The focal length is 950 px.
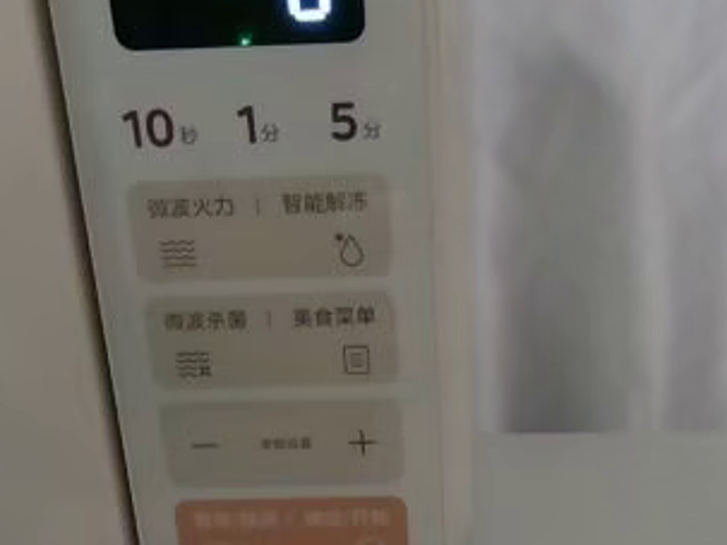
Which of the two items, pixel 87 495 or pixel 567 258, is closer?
pixel 87 495

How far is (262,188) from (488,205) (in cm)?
35.5

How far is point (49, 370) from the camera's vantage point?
9.09 inches

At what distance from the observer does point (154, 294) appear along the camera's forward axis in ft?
0.730

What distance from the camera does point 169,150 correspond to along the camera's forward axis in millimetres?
214

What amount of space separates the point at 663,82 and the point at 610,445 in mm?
203

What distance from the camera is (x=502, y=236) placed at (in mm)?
558

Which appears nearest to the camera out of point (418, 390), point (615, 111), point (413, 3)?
point (413, 3)

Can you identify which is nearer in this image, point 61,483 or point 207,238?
point 207,238

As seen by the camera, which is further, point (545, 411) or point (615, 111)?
point (545, 411)

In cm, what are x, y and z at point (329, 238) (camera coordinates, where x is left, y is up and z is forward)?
(0.7, 0.7, 21.5)

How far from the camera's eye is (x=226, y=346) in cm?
22.4

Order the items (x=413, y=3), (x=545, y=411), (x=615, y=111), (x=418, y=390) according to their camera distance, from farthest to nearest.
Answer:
(x=545, y=411), (x=615, y=111), (x=418, y=390), (x=413, y=3)

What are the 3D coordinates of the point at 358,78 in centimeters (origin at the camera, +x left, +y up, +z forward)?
(0.0, 4.0, 20.6)

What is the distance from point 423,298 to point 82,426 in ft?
0.293

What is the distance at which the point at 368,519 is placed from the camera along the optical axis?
9.15 inches

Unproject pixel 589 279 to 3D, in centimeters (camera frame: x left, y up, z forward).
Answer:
(-13.4, -0.4, 55.6)

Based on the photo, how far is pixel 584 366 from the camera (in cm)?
56.8

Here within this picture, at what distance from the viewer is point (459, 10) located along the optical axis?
531 millimetres

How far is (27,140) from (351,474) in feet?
0.344

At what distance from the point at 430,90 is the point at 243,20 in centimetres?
4.1

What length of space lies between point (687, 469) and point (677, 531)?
62 millimetres

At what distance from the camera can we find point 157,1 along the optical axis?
0.676ft
